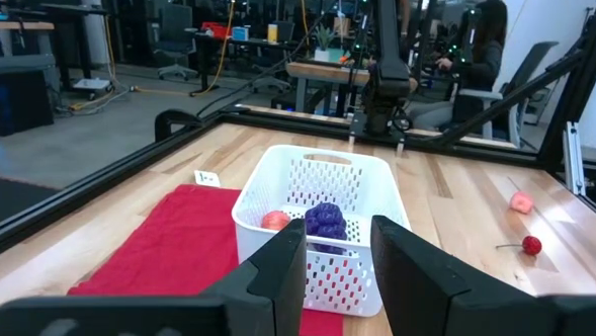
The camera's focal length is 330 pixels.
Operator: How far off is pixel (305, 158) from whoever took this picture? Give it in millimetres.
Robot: I'd say 473 millimetres.
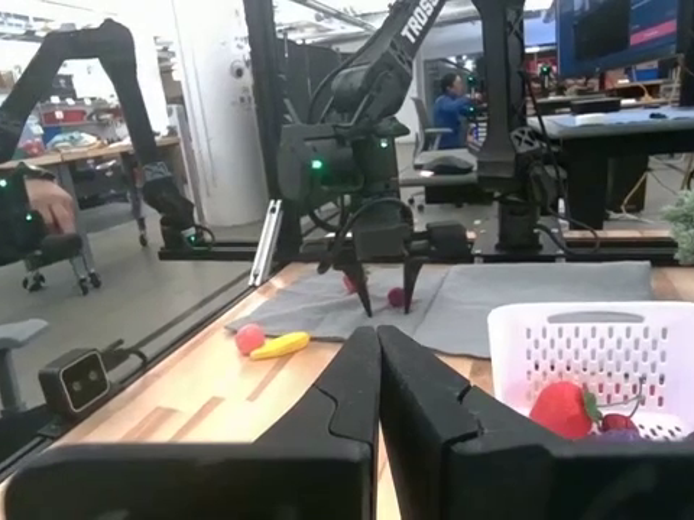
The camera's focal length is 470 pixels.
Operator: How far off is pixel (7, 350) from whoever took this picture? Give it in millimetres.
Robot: I'd say 856 millimetres.
